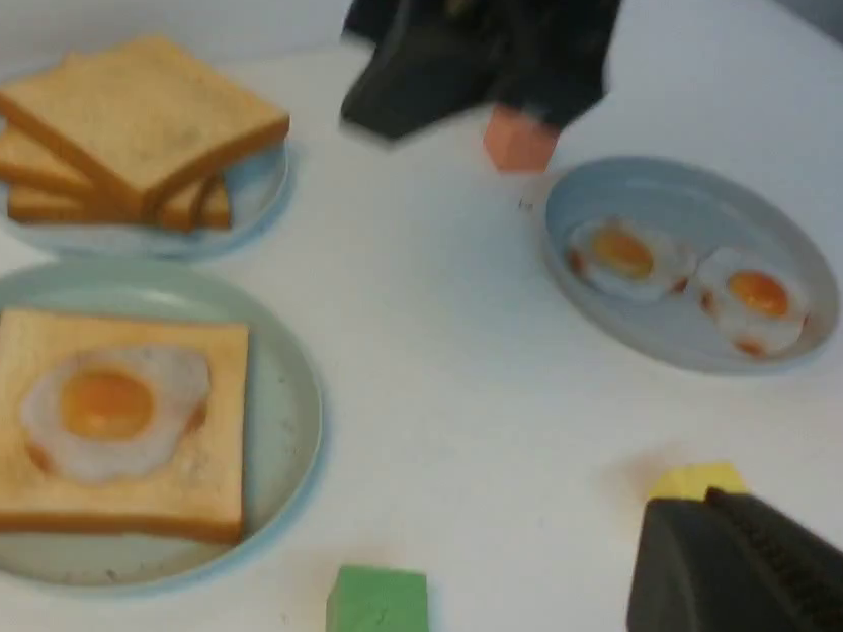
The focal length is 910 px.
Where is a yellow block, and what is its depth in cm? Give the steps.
Pixel: (689, 480)
Endpoints: (653, 486), (741, 477)
Size in the image = √((741 - 653)² + (486 - 477)²) = 88 px
Actual size ≈ 4.0 cm
Depth = focal length · actual size / size in the image = 910 · 4.0 / 88 = 41.4 cm
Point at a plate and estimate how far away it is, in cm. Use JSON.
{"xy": [150, 288], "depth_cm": 48.4}
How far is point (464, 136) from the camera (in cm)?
65.4
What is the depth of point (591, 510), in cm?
44.7
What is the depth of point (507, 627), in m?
0.395
